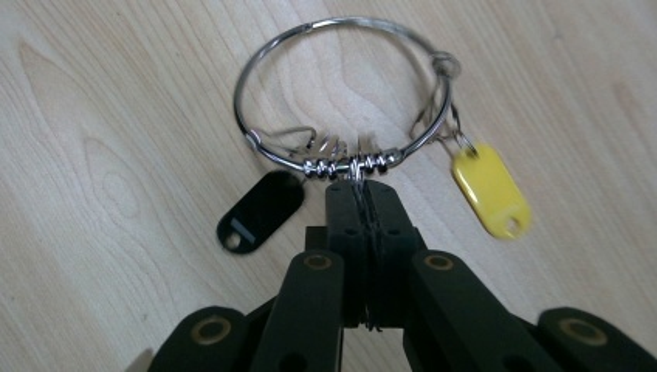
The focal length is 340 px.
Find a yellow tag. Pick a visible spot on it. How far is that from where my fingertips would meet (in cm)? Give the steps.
Where the fingertips would meet: pixel (354, 205), depth: about 11.2 cm
Yellow tag: pixel (491, 189), depth: about 15.5 cm
Forward = object depth - fingertip depth = 15.5 - 11.2 = 4.3 cm
Right of the fingertips: about 6.7 cm
Down from the fingertips: about -0.5 cm
Total distance = sqrt(forward^2 + right^2 + down^2) = sqrt(4.3^2 + 6.7^2 + (-0.5)^2) = 8.0 cm
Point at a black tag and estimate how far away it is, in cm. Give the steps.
Location: (259, 211)
Opposite edges: (225, 248), (296, 177)
Size in the image = sqrt((296 - 225)^2 + (248 - 177)^2) = 100 px
Physical size: about 4.7 cm
Depth = focal length * physical size / size in the image = 340 * 4.7 / 100 = 16.0 cm
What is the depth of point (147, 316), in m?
0.16
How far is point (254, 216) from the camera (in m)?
0.16
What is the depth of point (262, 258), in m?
0.16
